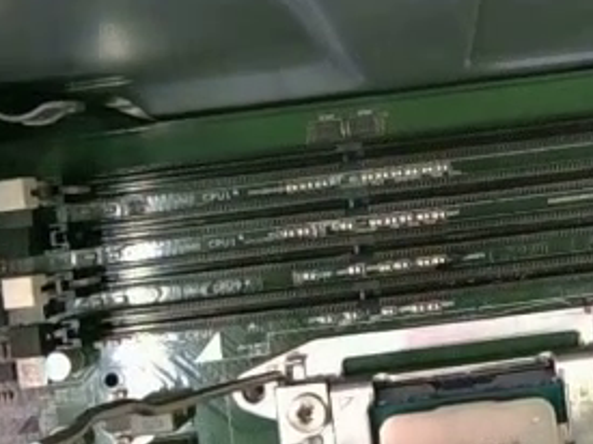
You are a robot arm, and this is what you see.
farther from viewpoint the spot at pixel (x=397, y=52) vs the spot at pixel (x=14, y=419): the spot at pixel (x=14, y=419)
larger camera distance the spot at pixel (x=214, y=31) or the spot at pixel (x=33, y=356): the spot at pixel (x=33, y=356)
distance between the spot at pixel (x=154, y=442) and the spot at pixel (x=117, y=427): 1 cm
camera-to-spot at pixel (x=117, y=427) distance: 20 cm
